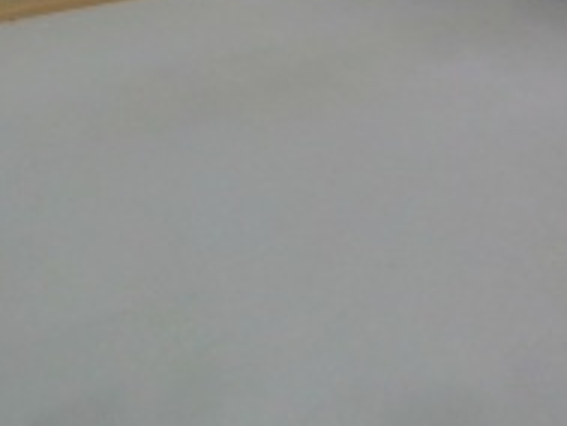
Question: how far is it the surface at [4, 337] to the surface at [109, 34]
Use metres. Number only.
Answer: 0.235

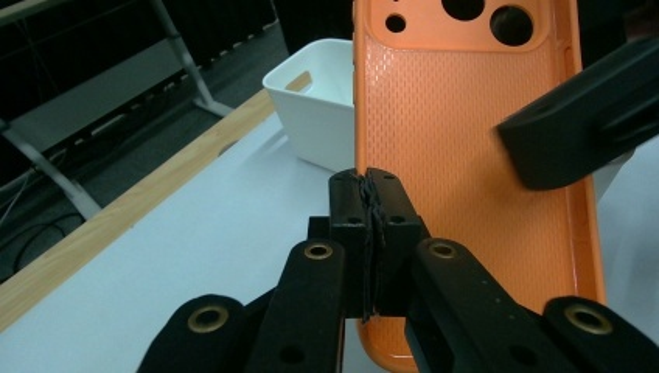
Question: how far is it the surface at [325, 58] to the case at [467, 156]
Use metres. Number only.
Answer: 0.290

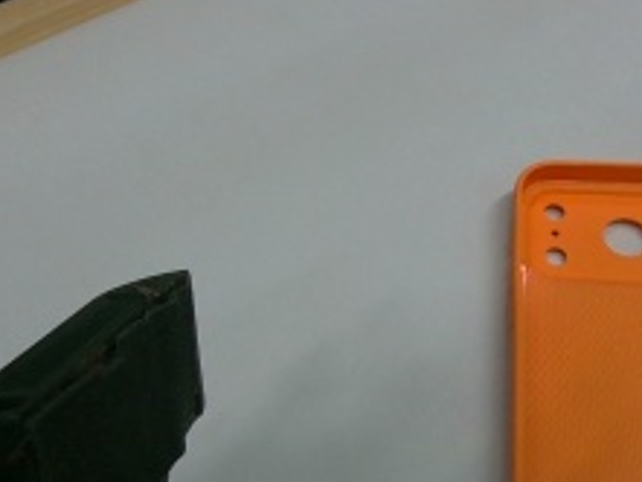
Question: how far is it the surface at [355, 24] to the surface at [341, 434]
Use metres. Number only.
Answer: 0.216

